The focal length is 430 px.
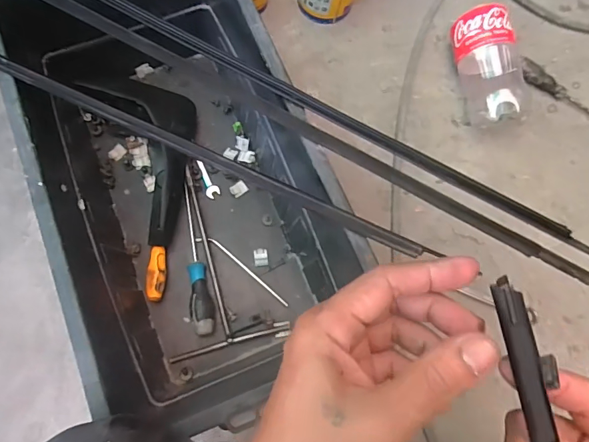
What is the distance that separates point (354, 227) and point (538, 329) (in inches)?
17.94

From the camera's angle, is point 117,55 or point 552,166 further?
point 552,166

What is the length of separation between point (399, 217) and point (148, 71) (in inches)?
19.71

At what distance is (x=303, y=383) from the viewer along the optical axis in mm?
195

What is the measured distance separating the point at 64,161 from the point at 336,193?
35.2 centimetres

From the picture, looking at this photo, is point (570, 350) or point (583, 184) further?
point (583, 184)

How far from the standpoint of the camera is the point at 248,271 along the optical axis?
66.1cm

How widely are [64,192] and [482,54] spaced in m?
0.689

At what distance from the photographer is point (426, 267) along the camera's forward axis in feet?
0.714

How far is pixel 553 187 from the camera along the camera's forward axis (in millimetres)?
798

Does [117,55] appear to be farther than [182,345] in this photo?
Yes

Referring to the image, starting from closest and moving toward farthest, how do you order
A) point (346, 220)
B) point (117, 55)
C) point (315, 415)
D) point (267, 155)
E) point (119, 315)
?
point (315, 415)
point (346, 220)
point (119, 315)
point (267, 155)
point (117, 55)

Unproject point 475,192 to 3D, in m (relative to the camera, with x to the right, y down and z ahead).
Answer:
(0.195, -0.031, 0.488)

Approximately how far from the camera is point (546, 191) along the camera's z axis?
2.619ft

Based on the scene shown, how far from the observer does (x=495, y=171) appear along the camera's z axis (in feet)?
2.612

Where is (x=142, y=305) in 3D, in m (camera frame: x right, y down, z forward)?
(-0.227, 0.125, 0.612)

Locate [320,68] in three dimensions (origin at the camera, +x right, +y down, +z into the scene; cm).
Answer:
(4.5, -28.3, 79.8)

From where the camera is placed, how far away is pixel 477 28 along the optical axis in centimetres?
74.8

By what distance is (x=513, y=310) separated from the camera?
0.674 feet

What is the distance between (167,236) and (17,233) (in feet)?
0.840

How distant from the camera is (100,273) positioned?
0.504 meters

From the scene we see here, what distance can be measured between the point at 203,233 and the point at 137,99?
0.746 feet

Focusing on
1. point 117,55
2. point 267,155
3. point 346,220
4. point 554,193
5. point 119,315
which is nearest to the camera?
point 346,220
